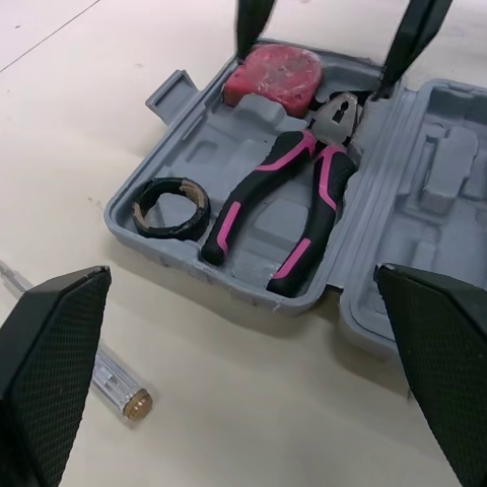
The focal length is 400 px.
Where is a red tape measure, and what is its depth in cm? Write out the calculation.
Location: (287, 74)
Opposite edges: (235, 71), (319, 85)
Size in the image = sqrt((319 - 235)^2 + (85 - 71)^2) = 85 px
Physical size: about 6.0 cm
Depth = focal length * physical size / size in the image = 400 * 6.0 / 85 = 28.2 cm
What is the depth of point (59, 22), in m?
0.39
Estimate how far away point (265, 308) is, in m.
0.19
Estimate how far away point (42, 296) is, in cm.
7.4
